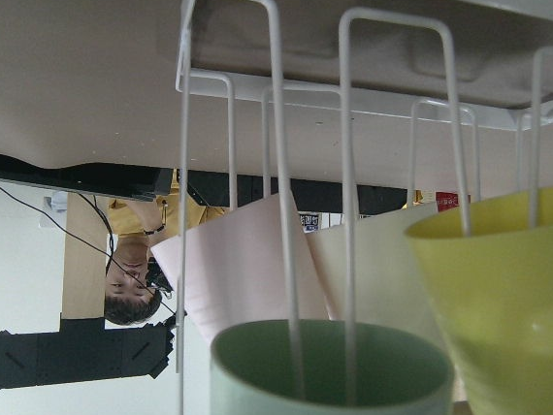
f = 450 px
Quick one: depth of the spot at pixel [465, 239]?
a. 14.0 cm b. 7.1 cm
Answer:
a
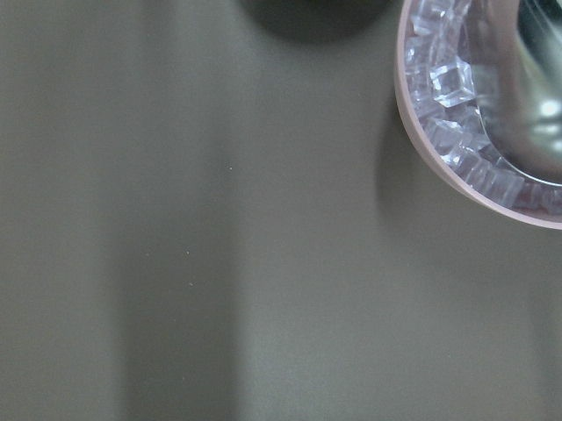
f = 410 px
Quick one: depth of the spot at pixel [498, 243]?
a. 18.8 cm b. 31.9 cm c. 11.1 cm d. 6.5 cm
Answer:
b
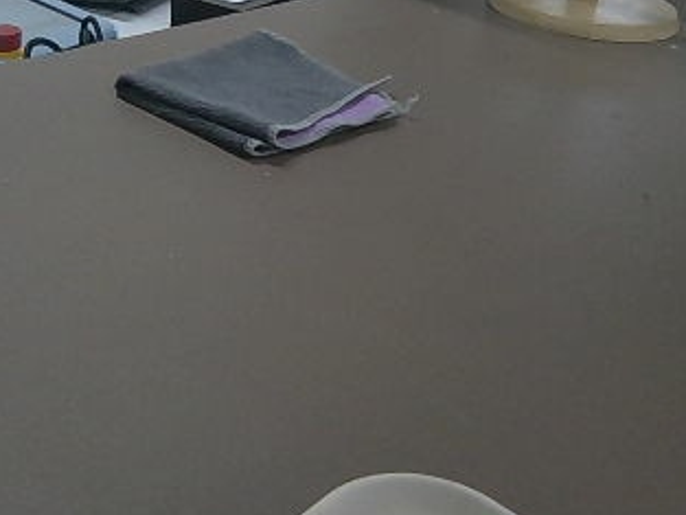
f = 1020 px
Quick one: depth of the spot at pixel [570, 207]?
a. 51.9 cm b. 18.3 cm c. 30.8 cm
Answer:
a
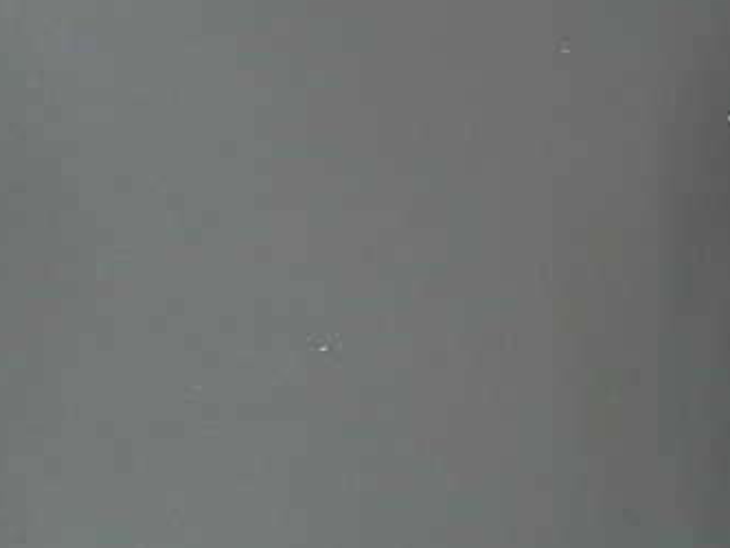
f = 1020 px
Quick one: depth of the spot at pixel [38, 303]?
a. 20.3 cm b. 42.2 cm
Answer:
b
